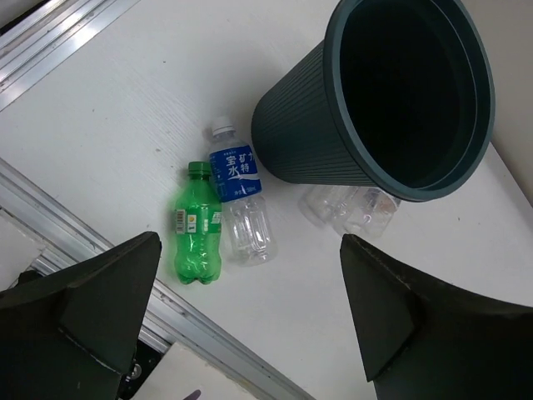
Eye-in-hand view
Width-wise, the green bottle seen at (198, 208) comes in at 6 centimeters.
